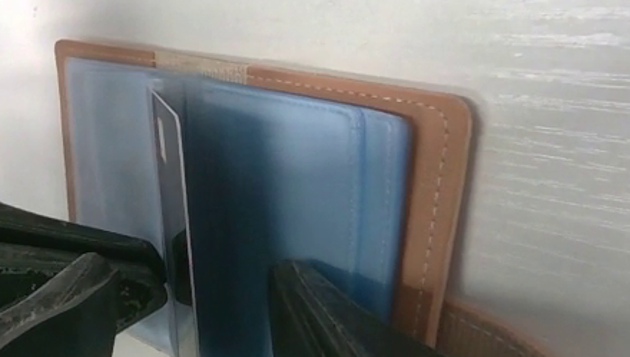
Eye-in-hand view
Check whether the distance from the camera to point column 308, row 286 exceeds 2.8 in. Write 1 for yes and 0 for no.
1
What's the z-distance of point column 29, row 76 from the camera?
I'd say 25.3 cm.
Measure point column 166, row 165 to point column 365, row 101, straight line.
Estimated: 7.3 cm.
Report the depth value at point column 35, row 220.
Around 18.2 cm.
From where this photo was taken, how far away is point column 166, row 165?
Roughly 18.3 cm from the viewpoint.
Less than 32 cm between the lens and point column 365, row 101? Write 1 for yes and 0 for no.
1
